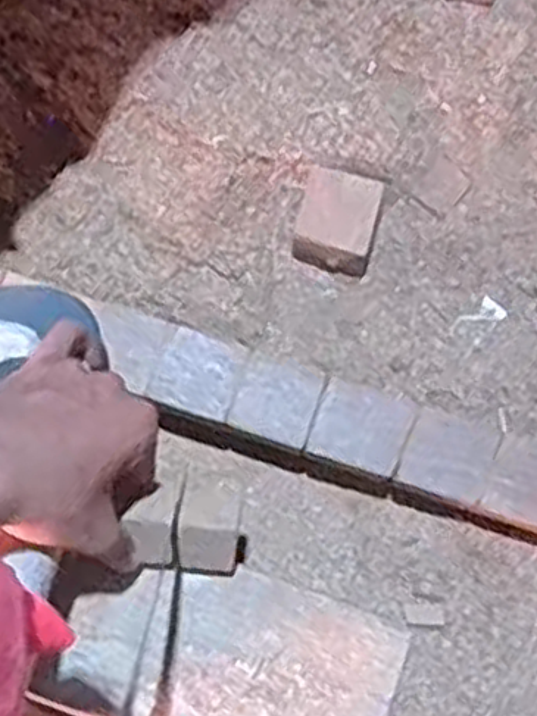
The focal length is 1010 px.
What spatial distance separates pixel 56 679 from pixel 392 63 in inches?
18.75

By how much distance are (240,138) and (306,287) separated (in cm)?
11.1

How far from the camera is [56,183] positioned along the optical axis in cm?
71.5

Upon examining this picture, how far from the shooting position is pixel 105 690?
1.849 ft

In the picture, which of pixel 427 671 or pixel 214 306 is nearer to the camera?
pixel 427 671

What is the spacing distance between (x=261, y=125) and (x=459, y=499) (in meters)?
0.288

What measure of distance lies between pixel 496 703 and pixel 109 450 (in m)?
0.299

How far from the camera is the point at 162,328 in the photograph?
64.0 centimetres

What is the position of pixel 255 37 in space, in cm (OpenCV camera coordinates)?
(-0.9, -22.1, 72.5)

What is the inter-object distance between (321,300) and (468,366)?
10.9 centimetres

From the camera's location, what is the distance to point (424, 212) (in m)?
0.704

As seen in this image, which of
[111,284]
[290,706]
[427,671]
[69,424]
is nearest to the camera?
[69,424]

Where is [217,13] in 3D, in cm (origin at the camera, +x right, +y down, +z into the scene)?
(-3.5, -23.6, 72.4)

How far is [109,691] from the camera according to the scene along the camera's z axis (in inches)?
22.19

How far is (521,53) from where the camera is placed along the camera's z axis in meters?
0.743

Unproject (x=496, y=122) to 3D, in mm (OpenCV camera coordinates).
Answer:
(162, -165, 727)

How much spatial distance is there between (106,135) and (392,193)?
0.664 feet

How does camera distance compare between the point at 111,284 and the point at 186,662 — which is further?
the point at 111,284

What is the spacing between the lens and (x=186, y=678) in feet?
1.849

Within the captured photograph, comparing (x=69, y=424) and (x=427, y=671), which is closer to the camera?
(x=69, y=424)

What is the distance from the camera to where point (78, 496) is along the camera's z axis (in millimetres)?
492

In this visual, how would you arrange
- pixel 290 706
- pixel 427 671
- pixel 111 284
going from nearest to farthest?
1. pixel 290 706
2. pixel 427 671
3. pixel 111 284

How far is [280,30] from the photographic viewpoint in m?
0.729
